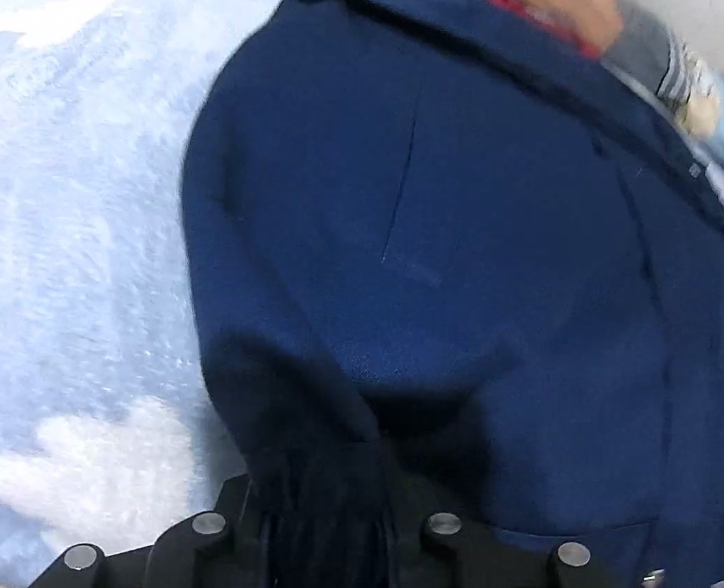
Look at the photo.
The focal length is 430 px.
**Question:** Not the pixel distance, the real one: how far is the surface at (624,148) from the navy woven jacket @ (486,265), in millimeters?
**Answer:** 238 mm

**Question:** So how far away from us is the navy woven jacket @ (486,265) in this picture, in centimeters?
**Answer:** The navy woven jacket @ (486,265) sits about 16.7 cm away.

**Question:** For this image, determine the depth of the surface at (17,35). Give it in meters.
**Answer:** Around 0.163 m.

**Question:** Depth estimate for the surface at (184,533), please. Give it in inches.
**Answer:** Close to 2.6 in.

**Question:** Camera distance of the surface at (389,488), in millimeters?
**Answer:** 85 mm or so.

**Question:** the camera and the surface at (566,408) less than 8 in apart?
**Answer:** Yes.

